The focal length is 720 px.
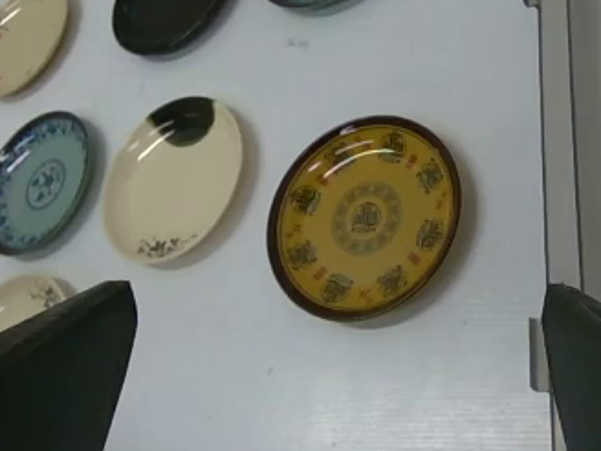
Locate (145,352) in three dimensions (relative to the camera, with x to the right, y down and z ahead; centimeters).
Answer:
(-12.1, 10.0, 58.0)

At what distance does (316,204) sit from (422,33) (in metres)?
0.154

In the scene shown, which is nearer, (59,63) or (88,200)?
(88,200)

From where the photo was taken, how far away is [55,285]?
658mm

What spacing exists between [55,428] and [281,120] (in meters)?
0.484

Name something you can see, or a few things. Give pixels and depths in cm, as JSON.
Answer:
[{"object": "amber plate", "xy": [365, 215], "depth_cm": 51.0}]

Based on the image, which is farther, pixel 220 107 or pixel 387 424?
pixel 220 107

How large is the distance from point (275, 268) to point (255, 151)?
0.385 ft

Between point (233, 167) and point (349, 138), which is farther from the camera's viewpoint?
point (233, 167)

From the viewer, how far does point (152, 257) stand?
0.606 m

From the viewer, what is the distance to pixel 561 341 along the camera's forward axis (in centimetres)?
13.3

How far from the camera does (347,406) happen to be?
47.1 cm

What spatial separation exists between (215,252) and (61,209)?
0.644 feet

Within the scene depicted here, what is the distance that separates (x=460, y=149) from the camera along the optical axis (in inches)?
19.20

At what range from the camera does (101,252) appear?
0.650 meters

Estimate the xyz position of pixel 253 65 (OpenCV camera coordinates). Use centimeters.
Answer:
(-4.0, -13.9, 62.7)

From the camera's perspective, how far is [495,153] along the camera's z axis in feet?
1.549

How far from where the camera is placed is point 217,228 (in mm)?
583
